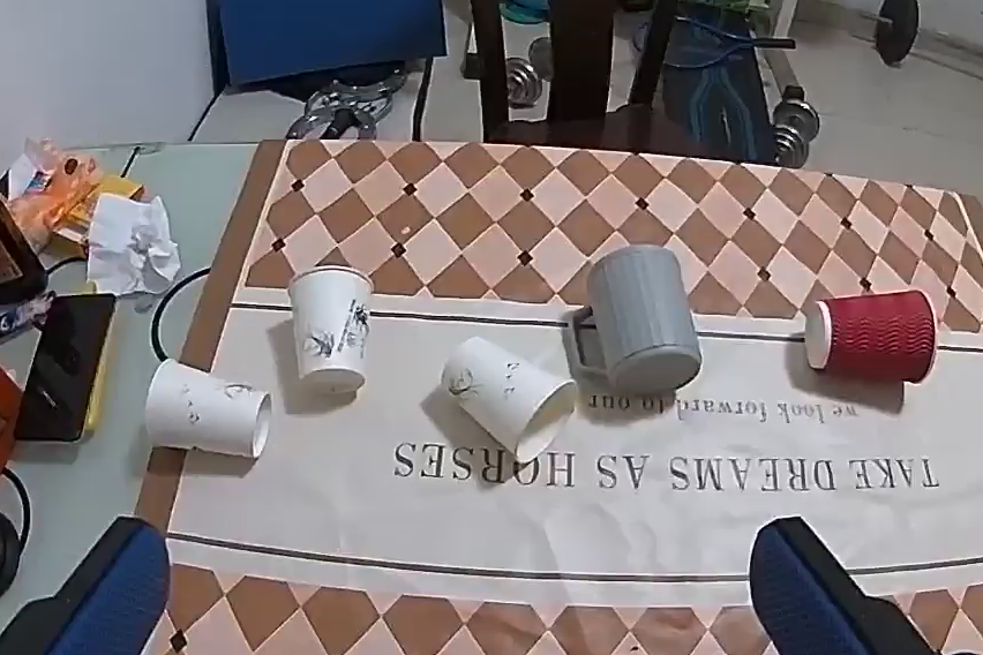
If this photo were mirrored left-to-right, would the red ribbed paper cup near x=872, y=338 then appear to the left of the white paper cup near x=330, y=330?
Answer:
Yes.
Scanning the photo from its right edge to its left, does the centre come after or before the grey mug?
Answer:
After.
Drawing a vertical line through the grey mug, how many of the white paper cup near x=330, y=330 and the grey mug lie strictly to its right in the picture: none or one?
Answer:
None.
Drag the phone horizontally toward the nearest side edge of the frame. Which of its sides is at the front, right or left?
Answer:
Left.
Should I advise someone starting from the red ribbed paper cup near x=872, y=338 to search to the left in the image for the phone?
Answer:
Yes.
